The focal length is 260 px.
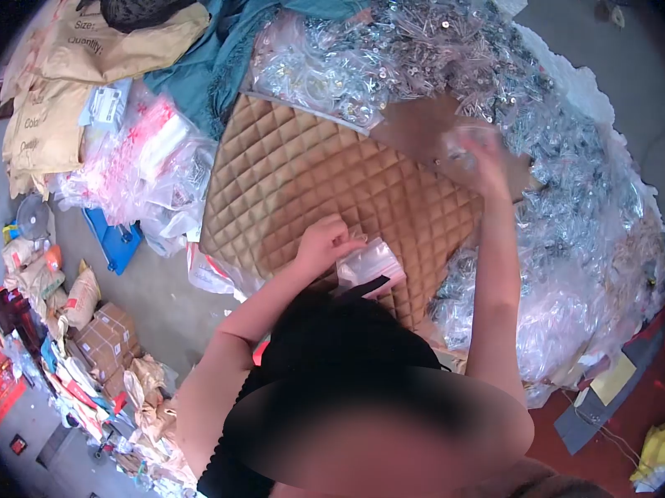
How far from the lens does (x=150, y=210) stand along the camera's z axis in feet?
1.700

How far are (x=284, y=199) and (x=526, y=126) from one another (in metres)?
0.610

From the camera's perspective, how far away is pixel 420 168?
0.534 m

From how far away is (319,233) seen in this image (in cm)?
42.4

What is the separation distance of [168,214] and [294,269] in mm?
375

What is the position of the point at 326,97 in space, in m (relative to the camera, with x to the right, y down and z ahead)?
(-0.016, -0.326, 0.480)

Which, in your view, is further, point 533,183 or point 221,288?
point 221,288

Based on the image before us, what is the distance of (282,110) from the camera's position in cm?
45.1

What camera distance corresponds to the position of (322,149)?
0.529 metres

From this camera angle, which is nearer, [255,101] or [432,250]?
[255,101]

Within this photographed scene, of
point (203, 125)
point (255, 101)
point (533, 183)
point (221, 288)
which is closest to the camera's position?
point (255, 101)

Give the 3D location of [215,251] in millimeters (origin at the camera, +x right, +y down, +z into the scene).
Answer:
(-302, 6, 614)

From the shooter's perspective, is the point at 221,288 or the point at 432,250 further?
the point at 221,288

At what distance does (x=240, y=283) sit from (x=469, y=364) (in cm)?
73.5

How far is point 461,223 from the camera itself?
1.868 feet

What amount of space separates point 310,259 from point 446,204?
35.7cm

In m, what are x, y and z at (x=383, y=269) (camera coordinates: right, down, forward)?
(0.121, 0.048, 0.594)

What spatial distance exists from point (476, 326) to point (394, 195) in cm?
33.9

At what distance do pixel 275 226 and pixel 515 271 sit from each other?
1.697 ft

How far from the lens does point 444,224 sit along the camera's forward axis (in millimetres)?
577

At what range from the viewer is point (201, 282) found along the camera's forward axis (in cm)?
93.5

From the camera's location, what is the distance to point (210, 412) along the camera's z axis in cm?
19.3

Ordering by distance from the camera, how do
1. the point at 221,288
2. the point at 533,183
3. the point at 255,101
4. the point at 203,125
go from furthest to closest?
1. the point at 221,288
2. the point at 533,183
3. the point at 203,125
4. the point at 255,101
